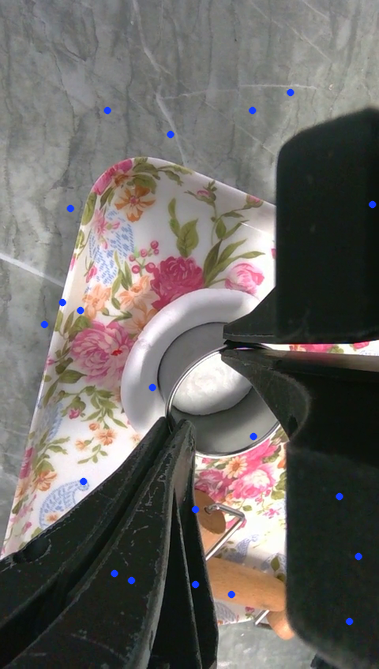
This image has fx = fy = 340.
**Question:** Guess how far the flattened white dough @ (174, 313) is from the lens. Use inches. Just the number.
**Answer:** 5.9

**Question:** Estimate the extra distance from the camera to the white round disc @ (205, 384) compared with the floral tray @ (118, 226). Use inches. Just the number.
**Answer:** 1.3

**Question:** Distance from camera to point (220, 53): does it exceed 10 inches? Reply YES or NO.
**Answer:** NO

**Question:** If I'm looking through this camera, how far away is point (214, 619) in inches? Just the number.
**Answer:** 4.6

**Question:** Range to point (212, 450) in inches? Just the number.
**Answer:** 6.5

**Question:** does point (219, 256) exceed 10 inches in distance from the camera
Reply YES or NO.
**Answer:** NO

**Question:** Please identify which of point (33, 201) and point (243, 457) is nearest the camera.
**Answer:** point (33, 201)

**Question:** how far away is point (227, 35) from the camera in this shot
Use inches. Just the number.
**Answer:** 5.0

